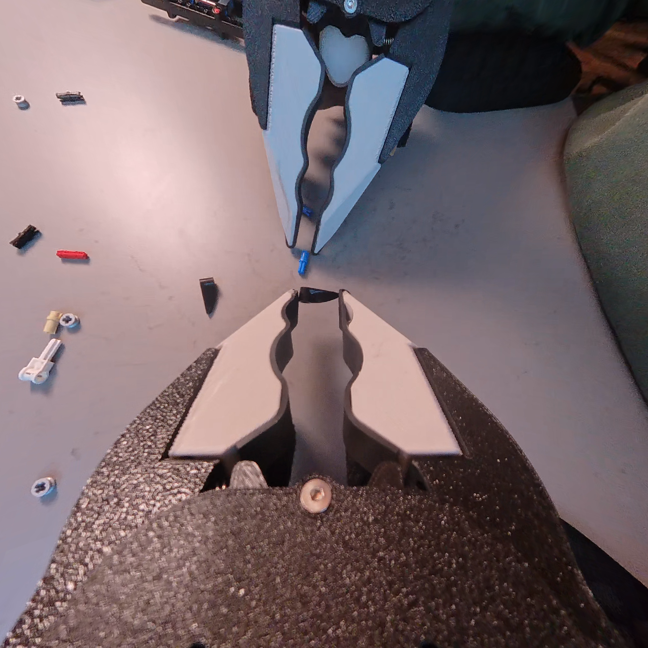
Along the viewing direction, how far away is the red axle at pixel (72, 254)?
Around 6.5 inches
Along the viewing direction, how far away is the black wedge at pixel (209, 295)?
Around 6.5 inches
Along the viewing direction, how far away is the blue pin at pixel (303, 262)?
Around 7.0 inches
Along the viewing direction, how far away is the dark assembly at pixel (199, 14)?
Around 9.2 inches
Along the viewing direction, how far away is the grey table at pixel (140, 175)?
Around 7.6 inches
